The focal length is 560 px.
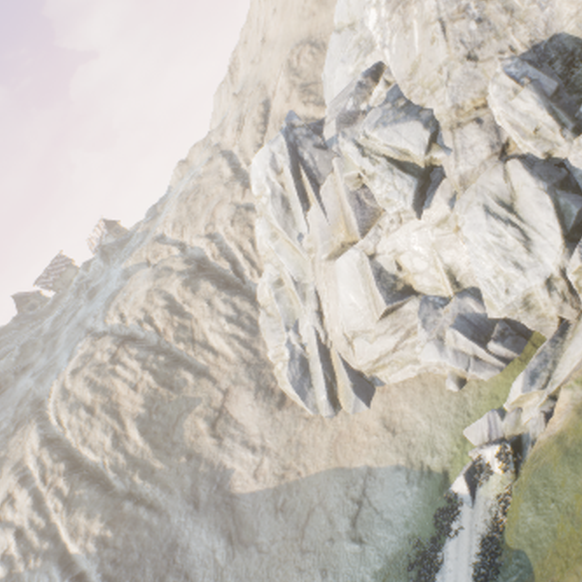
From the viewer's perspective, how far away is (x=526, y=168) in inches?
814

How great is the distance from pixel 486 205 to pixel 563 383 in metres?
7.76

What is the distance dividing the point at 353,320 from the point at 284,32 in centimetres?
3924

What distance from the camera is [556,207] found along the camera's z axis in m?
19.4

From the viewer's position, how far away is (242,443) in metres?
33.5

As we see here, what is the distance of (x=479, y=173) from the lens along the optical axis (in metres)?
22.9

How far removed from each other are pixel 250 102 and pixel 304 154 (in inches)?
1137

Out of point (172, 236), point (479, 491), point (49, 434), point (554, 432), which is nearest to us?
point (554, 432)

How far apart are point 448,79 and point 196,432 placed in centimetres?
2555

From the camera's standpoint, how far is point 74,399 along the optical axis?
46322mm

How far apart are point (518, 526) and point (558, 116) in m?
14.5

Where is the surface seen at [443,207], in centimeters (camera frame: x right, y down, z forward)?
(698, -384, 2465)

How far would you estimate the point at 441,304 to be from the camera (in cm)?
2474

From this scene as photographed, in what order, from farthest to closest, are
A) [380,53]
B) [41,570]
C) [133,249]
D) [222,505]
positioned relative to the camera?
[133,249] > [41,570] > [222,505] > [380,53]

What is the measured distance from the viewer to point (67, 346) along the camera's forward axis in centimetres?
6021

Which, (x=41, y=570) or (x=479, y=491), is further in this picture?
(x=41, y=570)

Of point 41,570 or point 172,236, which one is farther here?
point 172,236

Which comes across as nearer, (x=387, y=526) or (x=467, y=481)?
(x=467, y=481)

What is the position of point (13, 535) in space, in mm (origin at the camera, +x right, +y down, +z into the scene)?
(-17997, 16055, 40003)

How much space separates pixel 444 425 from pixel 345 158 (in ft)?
48.1

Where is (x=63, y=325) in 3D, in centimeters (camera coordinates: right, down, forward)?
(-2620, 395, 6977)

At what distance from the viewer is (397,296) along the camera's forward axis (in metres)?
26.7

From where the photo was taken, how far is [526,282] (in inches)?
793
